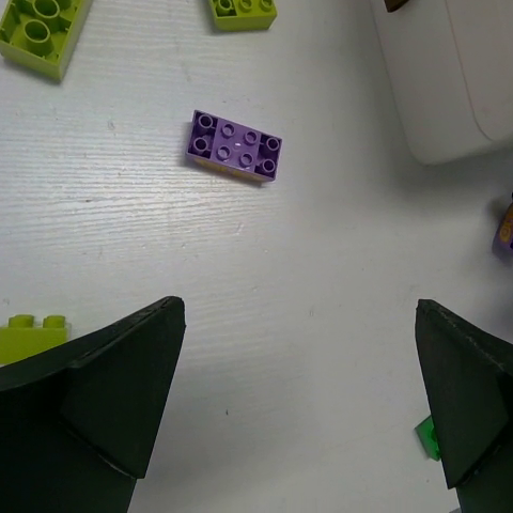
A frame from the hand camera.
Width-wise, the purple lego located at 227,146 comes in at 3 centimetres.
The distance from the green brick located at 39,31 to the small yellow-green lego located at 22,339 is 18 centimetres.
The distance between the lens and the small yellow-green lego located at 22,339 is 22 centimetres.
